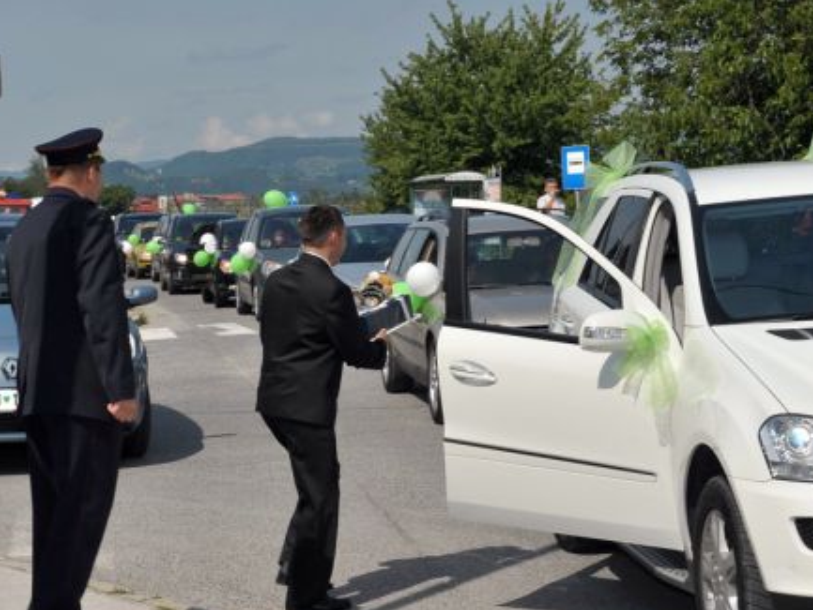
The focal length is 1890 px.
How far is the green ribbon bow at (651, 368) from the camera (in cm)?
714.8
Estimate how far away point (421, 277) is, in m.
8.738
